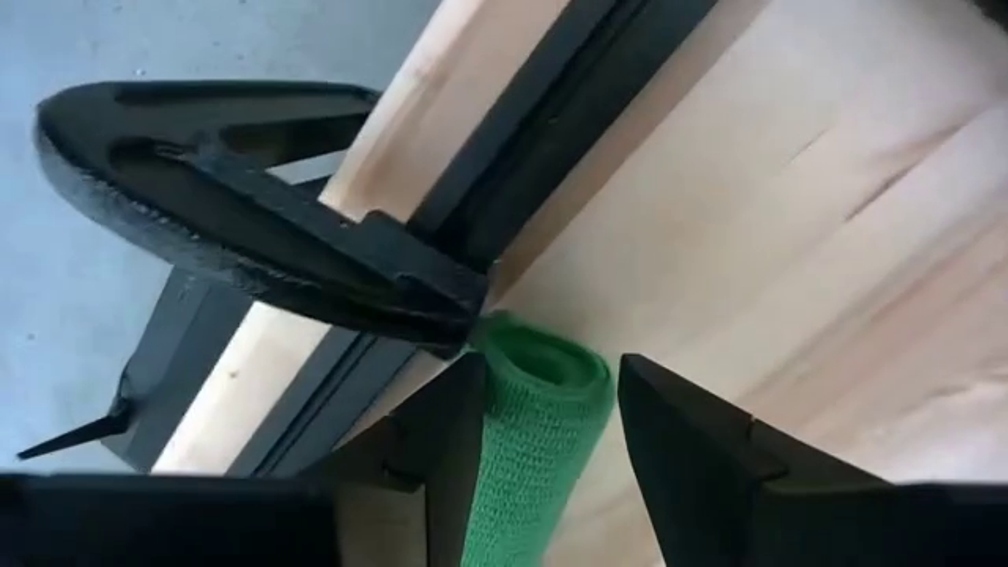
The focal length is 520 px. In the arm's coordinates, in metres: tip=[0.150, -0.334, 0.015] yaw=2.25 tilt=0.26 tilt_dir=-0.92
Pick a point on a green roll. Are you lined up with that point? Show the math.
Green roll: at (564, 426)
Spot straight below the gripper: (553, 373)
Offset right in the image ≈ 0.003 m
Offset up in the image ≈ -0.009 m
Image right, in the arm's axes = (cos(yaw), sin(yaw)) = (cos(2.25), sin(2.25)) = (-0.628, 0.778)
Image up, in the arm's axes = (-sin(yaw), cos(yaw)) = (-0.778, -0.628)
Move = offset right × image right + offset up × image up = 0.003 × (-0.628, 0.778) + (-0.009) × (-0.778, -0.628) = (0.005, 0.008) m
Target = tip + move = (0.150, -0.334) + (0.005, 0.008) = (0.155, -0.326) m
Length of the move = √(0.005² + 0.008²) = 0.009 m
Lined up (within 0.02 m)? 0.009 < 0.02, so yes
